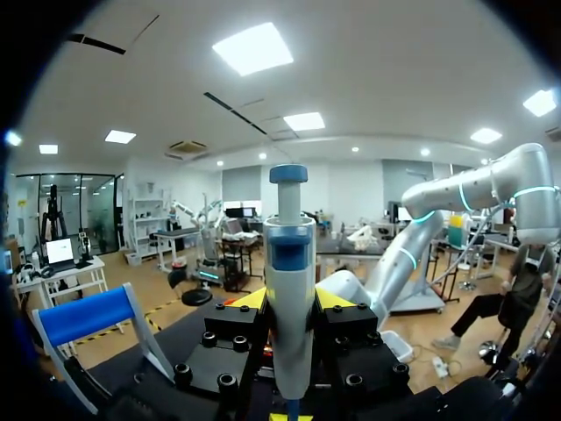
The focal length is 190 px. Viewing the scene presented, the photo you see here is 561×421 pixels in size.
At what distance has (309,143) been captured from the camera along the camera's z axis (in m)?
3.80

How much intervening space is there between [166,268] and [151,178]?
249.5cm

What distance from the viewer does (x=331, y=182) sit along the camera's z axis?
5.07 metres

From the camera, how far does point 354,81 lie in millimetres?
1653

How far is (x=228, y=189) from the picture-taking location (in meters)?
6.01

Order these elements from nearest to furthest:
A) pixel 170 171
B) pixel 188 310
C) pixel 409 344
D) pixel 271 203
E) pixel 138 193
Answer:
pixel 409 344 < pixel 188 310 < pixel 138 193 < pixel 170 171 < pixel 271 203

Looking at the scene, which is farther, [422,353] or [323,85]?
[323,85]

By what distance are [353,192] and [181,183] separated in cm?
498.7

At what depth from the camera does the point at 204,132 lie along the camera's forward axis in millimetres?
2954

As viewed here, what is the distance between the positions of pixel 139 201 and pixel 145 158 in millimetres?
1139

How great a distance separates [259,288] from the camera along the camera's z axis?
260.7 centimetres

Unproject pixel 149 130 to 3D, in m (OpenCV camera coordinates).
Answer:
(-2.498, -1.594, 2.333)

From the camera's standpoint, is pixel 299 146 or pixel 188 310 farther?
pixel 299 146

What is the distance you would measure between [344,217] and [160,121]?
4.86m

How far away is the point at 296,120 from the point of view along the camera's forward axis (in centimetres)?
277.4

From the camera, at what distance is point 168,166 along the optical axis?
4.28 meters

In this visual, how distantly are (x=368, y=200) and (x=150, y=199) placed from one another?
5.78m

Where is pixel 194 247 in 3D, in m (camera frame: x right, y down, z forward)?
(-2.779, 0.824, 4.892)

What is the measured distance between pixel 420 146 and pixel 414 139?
44.4cm

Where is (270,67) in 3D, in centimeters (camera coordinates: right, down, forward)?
(-20.3, -161.1, 148.8)

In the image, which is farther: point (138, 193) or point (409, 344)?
point (138, 193)

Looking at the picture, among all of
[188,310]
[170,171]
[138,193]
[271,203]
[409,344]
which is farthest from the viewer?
[271,203]

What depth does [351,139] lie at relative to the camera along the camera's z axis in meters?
3.48
